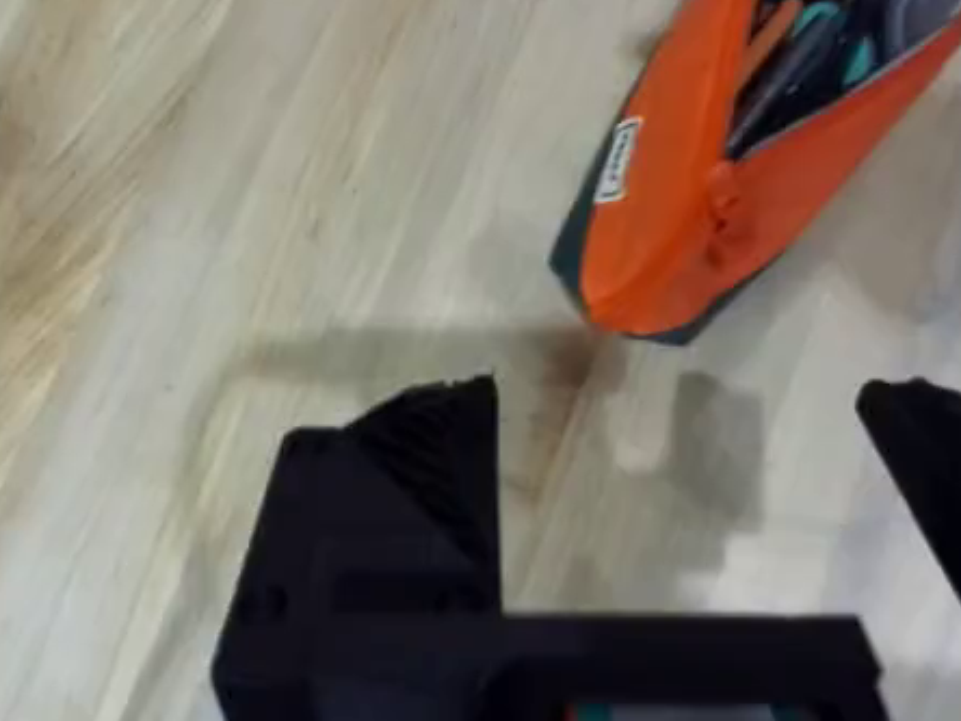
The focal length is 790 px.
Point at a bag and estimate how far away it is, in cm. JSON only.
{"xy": [685, 180], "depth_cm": 28.9}
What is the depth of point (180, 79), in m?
0.380
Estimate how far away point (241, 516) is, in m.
0.361
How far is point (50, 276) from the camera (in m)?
0.368
